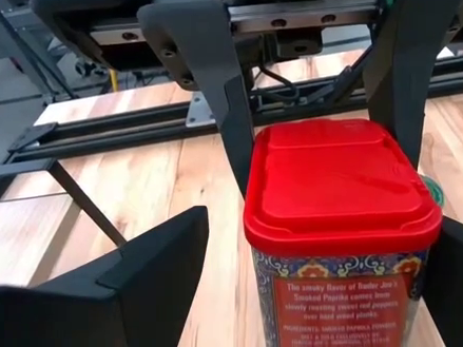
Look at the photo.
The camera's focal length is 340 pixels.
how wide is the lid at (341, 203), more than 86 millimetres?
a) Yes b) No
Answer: b
